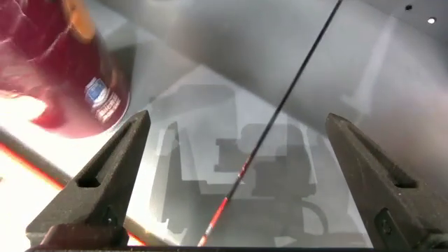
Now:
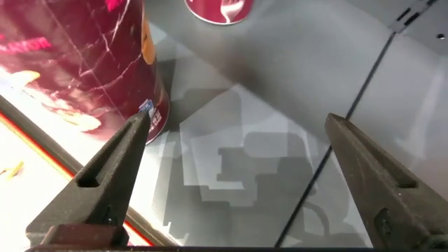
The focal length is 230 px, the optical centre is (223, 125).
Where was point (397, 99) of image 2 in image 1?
[345, 62]
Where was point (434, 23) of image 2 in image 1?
out of view
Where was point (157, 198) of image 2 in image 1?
hidden
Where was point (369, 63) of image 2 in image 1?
[317, 29]
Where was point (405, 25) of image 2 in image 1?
out of view
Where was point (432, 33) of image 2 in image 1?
out of view
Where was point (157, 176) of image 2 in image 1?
hidden
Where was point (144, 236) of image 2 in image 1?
hidden
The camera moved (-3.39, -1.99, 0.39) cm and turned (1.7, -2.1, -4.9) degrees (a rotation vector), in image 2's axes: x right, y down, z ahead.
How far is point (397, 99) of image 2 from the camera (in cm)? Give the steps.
In image 1: (345, 62)
Lens distortion: small
Corrected for the turn = (345, 62) rotated by (-1.7, 2.1, 4.9) degrees = (360, 79)
Shift in x = 360 - 397 = -37 px
Pixels from centre = 360 - 223 = 137 px
Depth = (focal length × move right - pixels from centre × move ahead) / shift = (230 × (-3.39) - 137 × 0.39) / (-37) = (-779.7 - 53.43) / (-37) = -833.13 / (-37) = 22.5 cm
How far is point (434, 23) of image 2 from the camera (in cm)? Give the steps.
In image 1: out of view, so can't triangulate
Depth ≈ 22.3 cm
